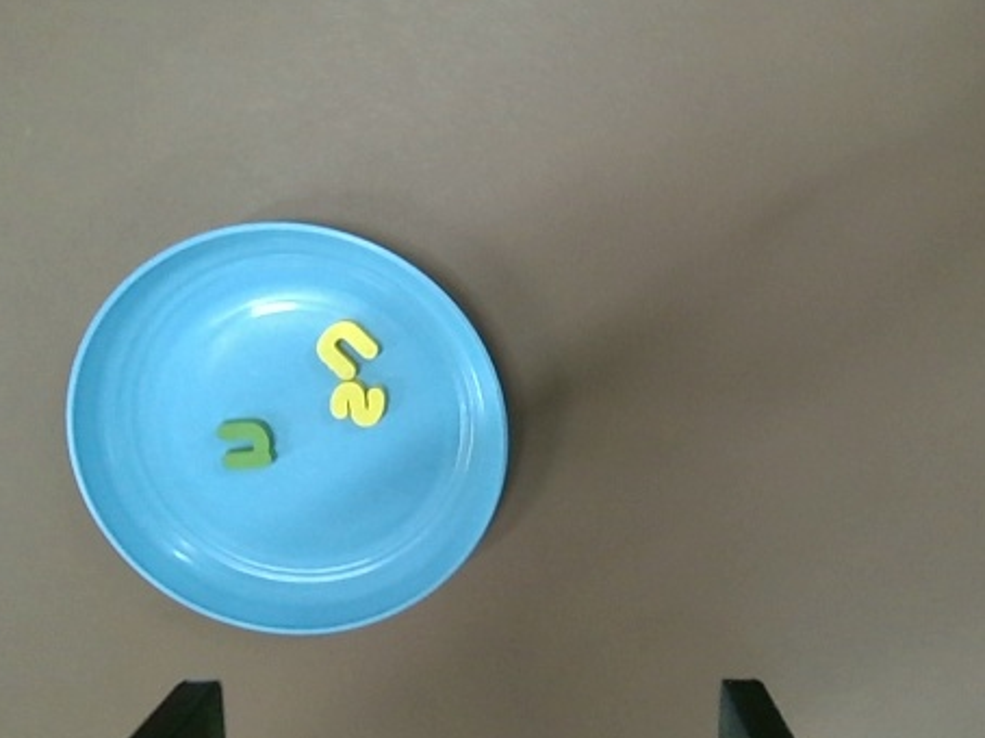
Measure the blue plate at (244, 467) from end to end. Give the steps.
True span: about 19.7 cm
Edges: (68, 428), (506, 428)
Apparent span = 506 - 68 = 438 px
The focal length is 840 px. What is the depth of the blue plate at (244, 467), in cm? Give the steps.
Distance from the camera = focal length * true span / apparent span = 840 * 19.7 / 438 = 37.8 cm
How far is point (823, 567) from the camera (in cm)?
44.3
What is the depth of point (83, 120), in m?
0.363
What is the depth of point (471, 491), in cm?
40.0
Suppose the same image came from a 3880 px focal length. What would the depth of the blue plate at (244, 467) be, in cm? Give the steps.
Distance from the camera = focal length * true span / apparent span = 3880 * 19.7 / 438 = 174.5 cm
